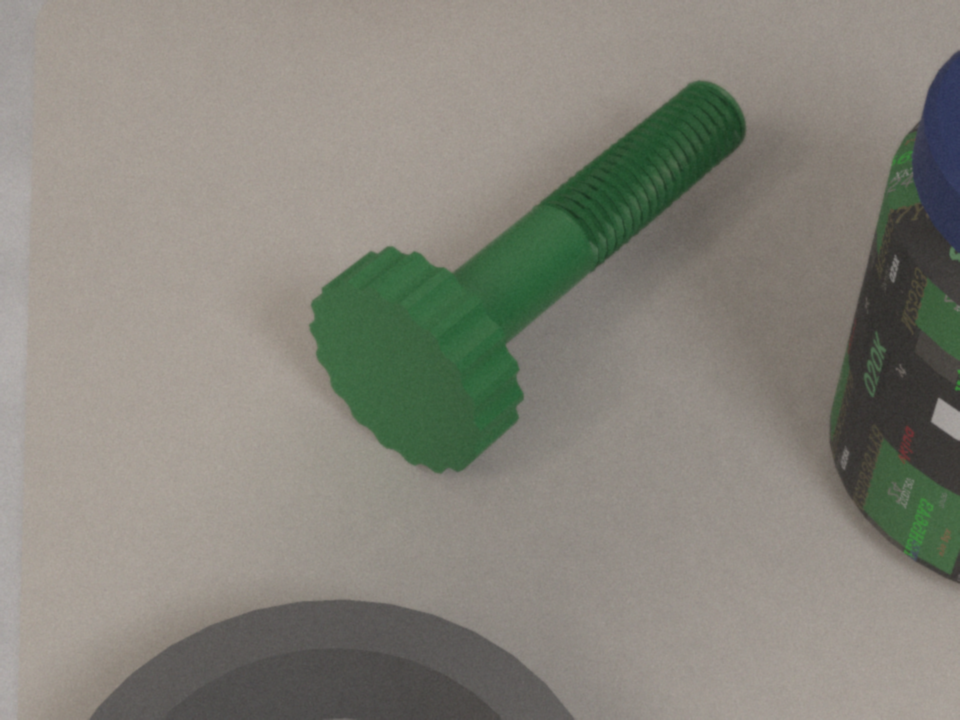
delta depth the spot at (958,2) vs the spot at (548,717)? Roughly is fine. 19 cm
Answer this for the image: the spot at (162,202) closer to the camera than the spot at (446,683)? No
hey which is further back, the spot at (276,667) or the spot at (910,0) The spot at (910,0)
